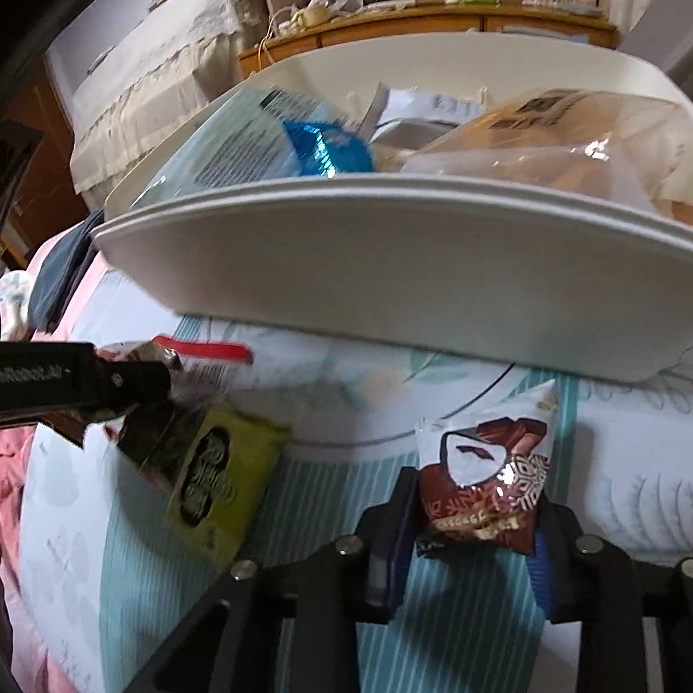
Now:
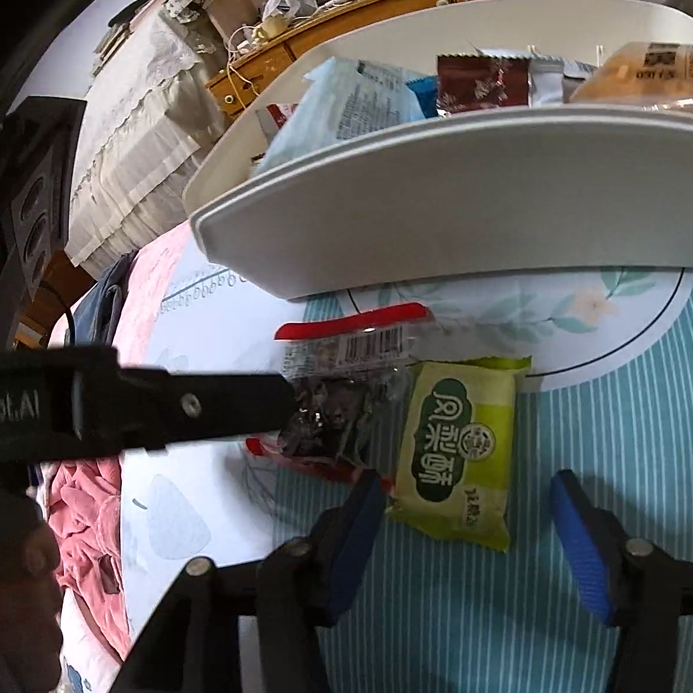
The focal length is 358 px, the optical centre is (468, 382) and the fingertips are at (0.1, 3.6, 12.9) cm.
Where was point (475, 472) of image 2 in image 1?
[217, 514]
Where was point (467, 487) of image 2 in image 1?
[210, 524]
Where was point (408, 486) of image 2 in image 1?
[176, 505]
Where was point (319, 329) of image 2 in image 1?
[176, 348]
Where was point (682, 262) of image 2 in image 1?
[512, 356]
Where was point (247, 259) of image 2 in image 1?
[134, 273]
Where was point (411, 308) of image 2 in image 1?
[237, 349]
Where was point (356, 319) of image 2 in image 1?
[198, 348]
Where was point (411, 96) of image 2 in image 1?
[289, 140]
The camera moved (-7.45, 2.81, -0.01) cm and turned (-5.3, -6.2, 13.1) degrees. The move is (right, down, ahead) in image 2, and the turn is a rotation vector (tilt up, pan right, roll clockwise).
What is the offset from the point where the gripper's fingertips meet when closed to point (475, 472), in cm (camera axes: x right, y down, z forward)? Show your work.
Same point in image 1: (217, 514)
Lens distortion: too large to triangulate
Depth ≈ 12.0 cm
Right of the camera = (x - centre x) × depth / focal length = (475 - 468) × 12.0 / 358 = 0.2 cm
Down from the camera = (y - centre y) × depth / focal length = (472 - 382) × 12.0 / 358 = 3.0 cm
From the fingertips = (right, down, depth) - fingertips = (0.2, 3.0, 12.0) - (0.1, 3.6, 12.9) = (0.1, -0.6, -0.9) cm
Would the fingertips close on that exact spot? yes
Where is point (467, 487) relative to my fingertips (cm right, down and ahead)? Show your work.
Same point in image 1: (210, 524)
Lens distortion: too large to triangulate
Depth ≈ 11.9 cm
Right of the camera = (x - centre x) × depth / focal length = (467 - 468) × 11.9 / 358 = 0.0 cm
Down from the camera = (y - centre y) × depth / focal length = (487 - 382) × 11.9 / 358 = 3.5 cm
From the fingertips = (right, down, depth) - fingertips = (0.0, 3.5, 11.9) - (0.1, 3.6, 12.9) = (-0.1, -0.1, -1.0) cm
Would the fingertips close on that exact spot? yes
